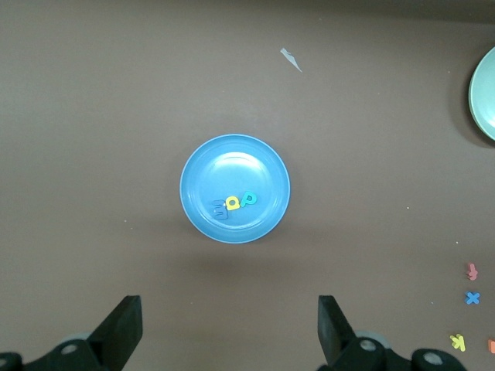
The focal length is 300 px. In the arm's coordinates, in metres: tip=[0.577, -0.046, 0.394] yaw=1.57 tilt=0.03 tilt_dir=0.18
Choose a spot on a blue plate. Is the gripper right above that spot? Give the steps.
Blue plate: pixel (234, 179)
Where the gripper would land: (243, 198)
Gap right in the image ≈ -0.015 m
Gap up in the image ≈ 0.034 m
Image right, in the arm's axes = (cos(yaw), sin(yaw)) = (cos(1.57), sin(1.57)) = (0.001, 1.000)
Image up, in the arm's axes = (-sin(yaw), cos(yaw)) = (-1.000, 0.001)
Move = gap right × image right + gap up × image up = -0.015 × (0.001, 1.000) + 0.034 × (-1.000, 0.001) = (-0.034, -0.015) m
Target = tip + move = (0.577, -0.046) + (-0.034, -0.015) = (0.543, -0.061) m
Length of the move = √((-0.034)² + (-0.015)²) = 0.037 m
Lined up (within 0.02 m)? 0.037 ≥ 0.02, so no
